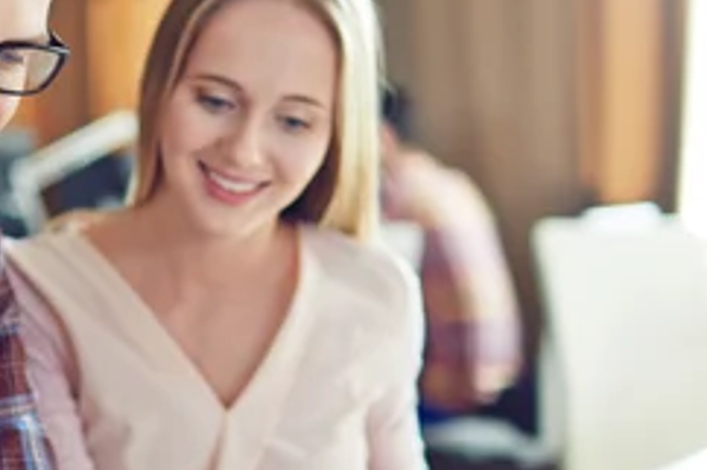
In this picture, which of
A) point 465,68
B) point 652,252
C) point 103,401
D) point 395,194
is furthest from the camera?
point 465,68

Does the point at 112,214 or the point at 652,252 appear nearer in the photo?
the point at 112,214

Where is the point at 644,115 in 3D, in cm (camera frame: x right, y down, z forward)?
(77, -32, 485)

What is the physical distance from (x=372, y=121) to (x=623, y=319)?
126 centimetres

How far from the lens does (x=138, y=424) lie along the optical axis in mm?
1722

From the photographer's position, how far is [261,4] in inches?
71.7

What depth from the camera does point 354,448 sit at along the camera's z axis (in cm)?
183

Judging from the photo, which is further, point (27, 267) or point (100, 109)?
point (100, 109)

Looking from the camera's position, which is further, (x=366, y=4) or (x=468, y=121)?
(x=468, y=121)

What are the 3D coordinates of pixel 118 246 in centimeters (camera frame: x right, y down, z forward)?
(-24, 1, 185)

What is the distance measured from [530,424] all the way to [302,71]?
2602mm

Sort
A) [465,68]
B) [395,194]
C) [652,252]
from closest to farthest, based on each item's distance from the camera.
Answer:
1. [652,252]
2. [395,194]
3. [465,68]

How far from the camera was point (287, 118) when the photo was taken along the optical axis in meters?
1.83

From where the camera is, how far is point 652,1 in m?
4.83

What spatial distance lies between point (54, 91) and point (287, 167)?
14.4ft

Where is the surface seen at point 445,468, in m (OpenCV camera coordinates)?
(0.24, 0.61, 4.70)

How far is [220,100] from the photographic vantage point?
5.98 feet

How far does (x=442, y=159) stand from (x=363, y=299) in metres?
3.26

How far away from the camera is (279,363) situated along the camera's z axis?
1798 mm

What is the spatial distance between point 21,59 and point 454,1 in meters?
3.86

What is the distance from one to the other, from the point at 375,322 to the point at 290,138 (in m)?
0.22

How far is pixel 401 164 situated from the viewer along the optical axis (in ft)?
13.8

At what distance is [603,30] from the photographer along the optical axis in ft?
16.1
